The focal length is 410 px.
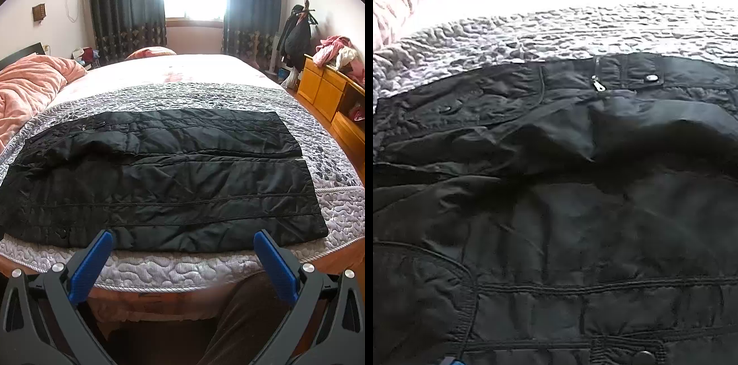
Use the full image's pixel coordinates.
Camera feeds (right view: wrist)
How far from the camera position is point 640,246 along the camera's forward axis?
16.52 inches

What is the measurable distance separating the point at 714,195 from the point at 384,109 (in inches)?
22.39

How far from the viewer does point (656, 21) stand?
776mm

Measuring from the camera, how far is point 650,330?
1.188ft

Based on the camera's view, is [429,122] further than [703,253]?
Yes

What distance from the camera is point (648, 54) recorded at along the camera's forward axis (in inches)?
25.74

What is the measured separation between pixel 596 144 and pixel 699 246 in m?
0.18

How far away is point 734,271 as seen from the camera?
38.1cm

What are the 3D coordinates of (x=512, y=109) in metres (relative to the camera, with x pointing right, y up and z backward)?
(-0.067, 0.110, -0.600)

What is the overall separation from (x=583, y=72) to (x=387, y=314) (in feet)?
1.51

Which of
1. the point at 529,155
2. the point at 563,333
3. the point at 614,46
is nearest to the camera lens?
the point at 563,333

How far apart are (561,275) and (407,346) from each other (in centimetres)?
18.4

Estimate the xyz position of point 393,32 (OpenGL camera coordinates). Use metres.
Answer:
(-0.422, 0.385, -0.926)

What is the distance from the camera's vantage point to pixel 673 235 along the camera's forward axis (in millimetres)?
418

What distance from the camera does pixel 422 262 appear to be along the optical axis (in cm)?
42.9

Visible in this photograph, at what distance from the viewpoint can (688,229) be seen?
420 mm

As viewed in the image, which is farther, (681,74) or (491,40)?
(491,40)
